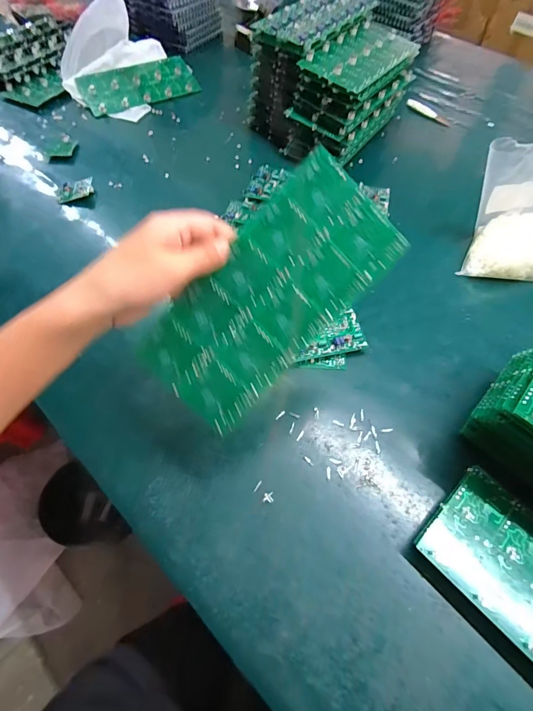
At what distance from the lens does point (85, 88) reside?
2.449 ft

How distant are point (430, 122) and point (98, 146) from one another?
66.9 cm

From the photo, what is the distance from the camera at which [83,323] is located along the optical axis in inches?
9.83

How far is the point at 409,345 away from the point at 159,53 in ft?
2.776

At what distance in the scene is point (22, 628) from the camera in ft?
2.936

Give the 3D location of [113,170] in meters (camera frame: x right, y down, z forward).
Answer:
(-0.264, -0.320, 0.640)

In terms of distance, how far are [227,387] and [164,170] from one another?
50.2 cm

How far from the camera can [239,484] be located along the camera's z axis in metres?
0.374

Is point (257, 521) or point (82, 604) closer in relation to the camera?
point (257, 521)

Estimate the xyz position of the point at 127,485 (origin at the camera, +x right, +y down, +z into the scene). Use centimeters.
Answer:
(-13.8, 12.9, 36.9)

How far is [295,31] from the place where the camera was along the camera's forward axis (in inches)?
22.60

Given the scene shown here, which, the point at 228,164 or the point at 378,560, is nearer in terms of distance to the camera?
the point at 378,560

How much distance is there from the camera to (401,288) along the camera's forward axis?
1.667ft

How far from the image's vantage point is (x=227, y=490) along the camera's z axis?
37.0cm

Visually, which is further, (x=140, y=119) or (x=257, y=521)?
(x=140, y=119)

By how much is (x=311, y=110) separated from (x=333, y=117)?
4.2cm

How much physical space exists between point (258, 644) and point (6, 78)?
1.076 meters

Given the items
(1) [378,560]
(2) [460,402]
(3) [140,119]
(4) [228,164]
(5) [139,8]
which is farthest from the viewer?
(5) [139,8]

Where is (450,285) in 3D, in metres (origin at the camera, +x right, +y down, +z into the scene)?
(0.263, -0.100, 0.530)

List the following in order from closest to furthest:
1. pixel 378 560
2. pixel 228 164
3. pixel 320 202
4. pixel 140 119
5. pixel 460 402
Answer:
pixel 320 202 → pixel 378 560 → pixel 460 402 → pixel 228 164 → pixel 140 119

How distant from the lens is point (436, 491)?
0.379 metres

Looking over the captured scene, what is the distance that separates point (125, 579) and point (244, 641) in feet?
2.625

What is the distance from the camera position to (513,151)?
47.3cm
